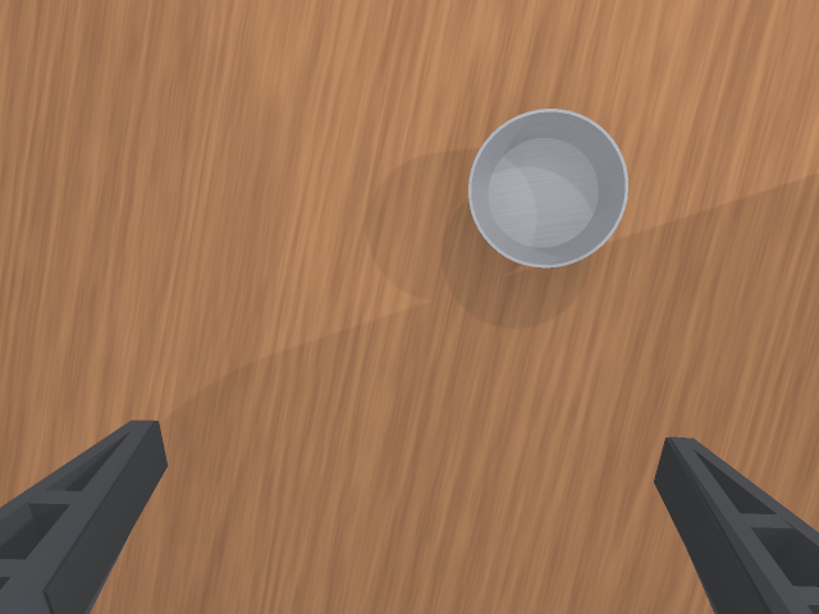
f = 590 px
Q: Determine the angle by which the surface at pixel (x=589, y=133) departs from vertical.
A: ~24°
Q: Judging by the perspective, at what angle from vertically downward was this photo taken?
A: ~8°
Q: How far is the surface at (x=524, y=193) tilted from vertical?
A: ~90°
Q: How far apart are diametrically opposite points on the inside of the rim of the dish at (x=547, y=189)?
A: ~5.8cm
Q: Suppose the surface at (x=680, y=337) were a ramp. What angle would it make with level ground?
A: ~0°
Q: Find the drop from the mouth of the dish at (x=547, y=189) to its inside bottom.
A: ~1.5cm
